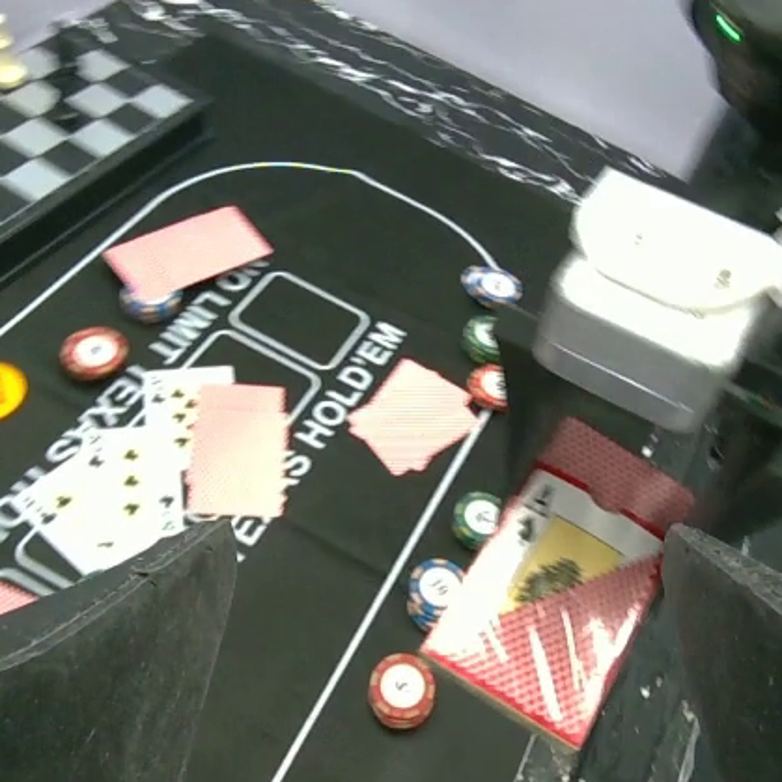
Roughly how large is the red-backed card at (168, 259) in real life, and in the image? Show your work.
Physical size ≈ 11.7 cm
Endpoints: (120, 278), (252, 228)
Size in the image = √((252 − 120)² + (278 − 228)²) = 141 px
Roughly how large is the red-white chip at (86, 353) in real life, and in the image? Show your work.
Physical size ≈ 4.6 cm
Endpoints: (60, 353), (127, 353)
Size in the image = 127 − 60 = 67 px
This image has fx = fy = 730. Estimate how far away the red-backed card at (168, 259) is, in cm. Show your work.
Depth = focal length × physical size ÷ size in the image = 730 × 11.7 ÷ 141 = 60.6 cm
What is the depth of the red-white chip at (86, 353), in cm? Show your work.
Depth = focal length × physical size ÷ size in the image = 730 × 4.6 ÷ 67 = 50.1 cm
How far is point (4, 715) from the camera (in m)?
0.072
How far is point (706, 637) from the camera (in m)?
0.120
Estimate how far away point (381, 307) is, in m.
0.632
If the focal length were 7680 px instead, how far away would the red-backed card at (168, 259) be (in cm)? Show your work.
Depth = focal length × physical size ÷ size in the image = 7680 × 11.7 ÷ 141 = 637.3 cm
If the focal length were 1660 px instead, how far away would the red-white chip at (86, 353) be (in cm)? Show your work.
Depth = focal length × physical size ÷ size in the image = 1660 × 4.6 ÷ 67 = 114.0 cm
